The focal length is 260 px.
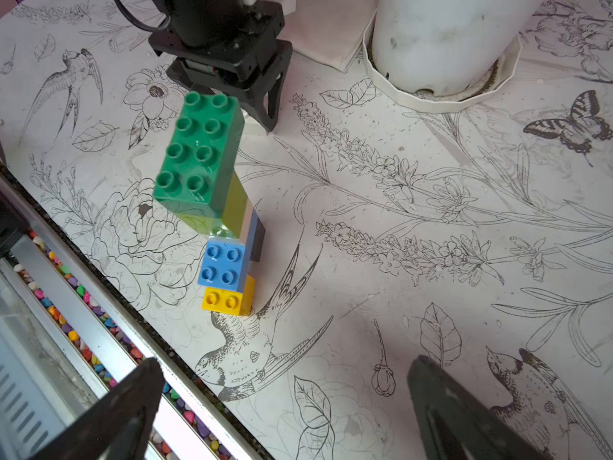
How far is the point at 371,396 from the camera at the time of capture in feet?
0.72

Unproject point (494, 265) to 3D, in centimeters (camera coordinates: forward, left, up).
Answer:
(25.1, -16.8, -2.9)

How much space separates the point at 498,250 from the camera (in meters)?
0.26

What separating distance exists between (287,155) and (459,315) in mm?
217

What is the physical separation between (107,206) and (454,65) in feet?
1.26

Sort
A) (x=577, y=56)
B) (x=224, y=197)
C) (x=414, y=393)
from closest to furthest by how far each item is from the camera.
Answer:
(x=414, y=393)
(x=224, y=197)
(x=577, y=56)

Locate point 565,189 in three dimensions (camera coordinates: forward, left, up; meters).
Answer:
(0.271, -0.247, 0.037)

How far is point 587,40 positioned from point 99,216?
1.918 feet

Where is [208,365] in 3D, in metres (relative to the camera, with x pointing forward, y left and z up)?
(0.226, 0.088, -0.112)

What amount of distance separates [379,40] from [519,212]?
21.5 centimetres

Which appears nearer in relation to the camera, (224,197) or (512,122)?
(224,197)

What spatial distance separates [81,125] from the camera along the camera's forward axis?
0.30 metres

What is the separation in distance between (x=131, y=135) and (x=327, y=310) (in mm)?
296

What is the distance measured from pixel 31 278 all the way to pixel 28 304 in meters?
0.03

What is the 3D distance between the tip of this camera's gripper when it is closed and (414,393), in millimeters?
47

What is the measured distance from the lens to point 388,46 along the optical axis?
0.27m

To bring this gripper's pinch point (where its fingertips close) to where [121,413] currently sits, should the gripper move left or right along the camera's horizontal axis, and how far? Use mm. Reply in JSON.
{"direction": "left", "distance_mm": 45}

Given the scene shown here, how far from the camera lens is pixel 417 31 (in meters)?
0.24

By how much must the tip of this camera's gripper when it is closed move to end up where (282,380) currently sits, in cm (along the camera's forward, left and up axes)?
(12.8, 1.4, -7.2)

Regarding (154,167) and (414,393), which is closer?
(414,393)

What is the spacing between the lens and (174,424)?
0.695ft

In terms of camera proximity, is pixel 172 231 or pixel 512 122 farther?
pixel 512 122

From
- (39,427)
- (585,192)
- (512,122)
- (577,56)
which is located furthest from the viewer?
(577,56)

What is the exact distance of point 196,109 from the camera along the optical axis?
0.451 feet

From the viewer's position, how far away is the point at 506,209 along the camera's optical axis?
26.6 centimetres

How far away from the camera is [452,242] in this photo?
257 millimetres

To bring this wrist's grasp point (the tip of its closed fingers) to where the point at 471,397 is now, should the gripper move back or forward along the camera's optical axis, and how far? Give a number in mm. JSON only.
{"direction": "back", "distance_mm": 18}
